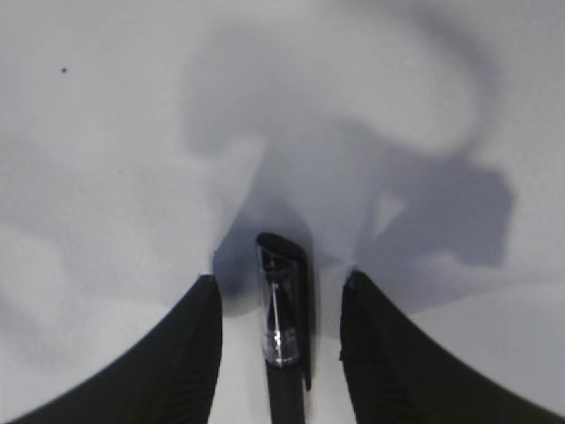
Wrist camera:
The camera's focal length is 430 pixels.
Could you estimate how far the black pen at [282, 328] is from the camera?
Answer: Measured from the camera, the black pen at [282, 328] is 4.6 inches away.
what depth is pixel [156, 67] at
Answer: The image puts pixel [156, 67] at a depth of 4.1 inches.
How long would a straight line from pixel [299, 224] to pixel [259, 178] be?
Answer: The actual distance between pixel [299, 224] and pixel [259, 178] is close to 0.6 inches.
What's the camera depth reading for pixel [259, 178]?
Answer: Pixel [259, 178] is at a depth of 4.4 inches.
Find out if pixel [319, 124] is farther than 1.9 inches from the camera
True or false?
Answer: true
